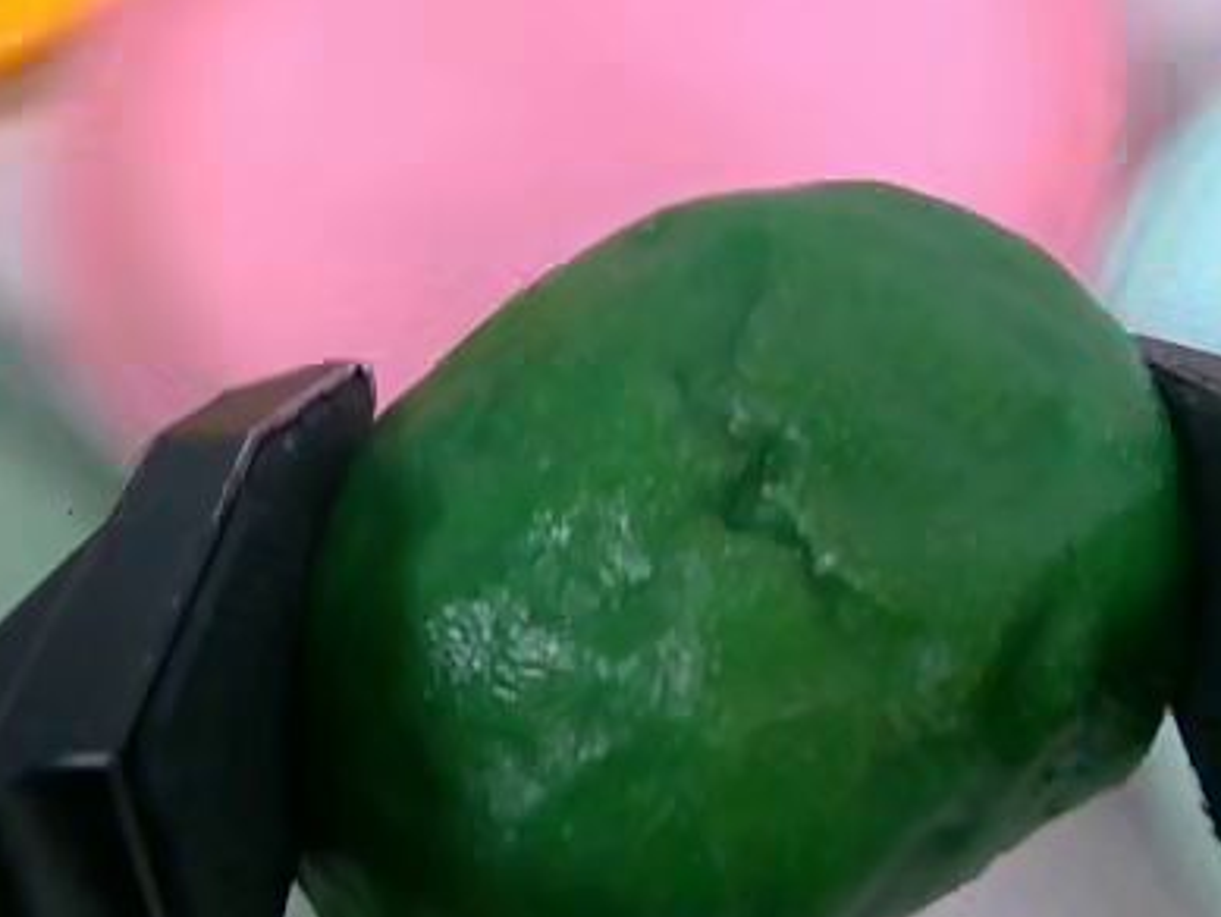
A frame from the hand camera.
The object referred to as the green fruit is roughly 7 cm long.
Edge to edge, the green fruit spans 5 cm.
